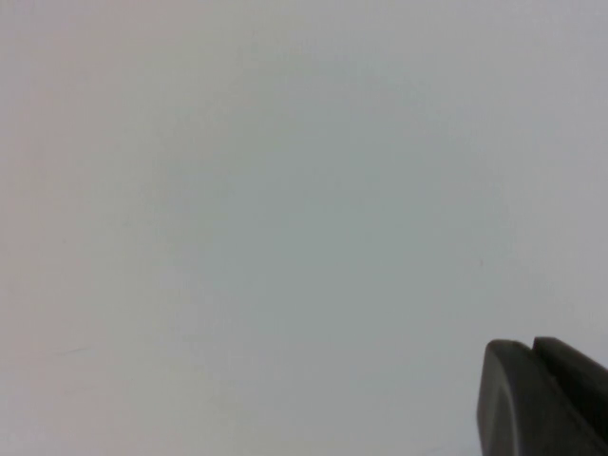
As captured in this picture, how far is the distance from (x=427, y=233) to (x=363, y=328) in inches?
4.99

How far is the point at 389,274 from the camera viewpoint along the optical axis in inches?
25.05

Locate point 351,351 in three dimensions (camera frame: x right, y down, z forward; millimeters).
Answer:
(50, 129, 639)

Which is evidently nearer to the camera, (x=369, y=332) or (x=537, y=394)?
(x=537, y=394)

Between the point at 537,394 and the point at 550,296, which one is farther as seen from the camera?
the point at 550,296

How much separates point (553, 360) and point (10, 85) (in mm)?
625

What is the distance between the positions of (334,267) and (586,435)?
0.552 m

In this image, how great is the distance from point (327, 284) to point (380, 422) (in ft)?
0.543

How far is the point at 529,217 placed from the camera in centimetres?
64.6

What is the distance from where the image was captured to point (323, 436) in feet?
2.104

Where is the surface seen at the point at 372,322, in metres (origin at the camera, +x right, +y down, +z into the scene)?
(0.073, 0.098, 0.638)

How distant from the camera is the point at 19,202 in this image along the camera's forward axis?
0.602m

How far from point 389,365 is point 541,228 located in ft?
0.747

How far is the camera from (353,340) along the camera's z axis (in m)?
0.638

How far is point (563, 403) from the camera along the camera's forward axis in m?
0.088

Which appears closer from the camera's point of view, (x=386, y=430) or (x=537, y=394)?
(x=537, y=394)

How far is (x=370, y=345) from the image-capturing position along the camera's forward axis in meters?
0.640

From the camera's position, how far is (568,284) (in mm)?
653

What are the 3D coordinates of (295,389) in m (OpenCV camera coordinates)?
(-0.011, 0.170, 0.636)

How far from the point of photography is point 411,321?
2.105ft

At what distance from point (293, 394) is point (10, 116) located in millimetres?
415
